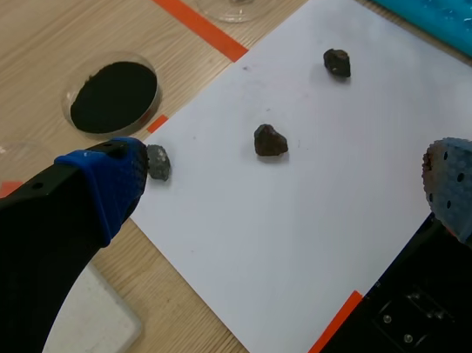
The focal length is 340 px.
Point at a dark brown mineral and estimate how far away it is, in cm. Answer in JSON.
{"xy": [271, 143], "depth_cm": 26.9}
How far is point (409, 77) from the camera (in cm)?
30.3
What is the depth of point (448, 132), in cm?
28.0
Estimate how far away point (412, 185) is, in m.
0.27
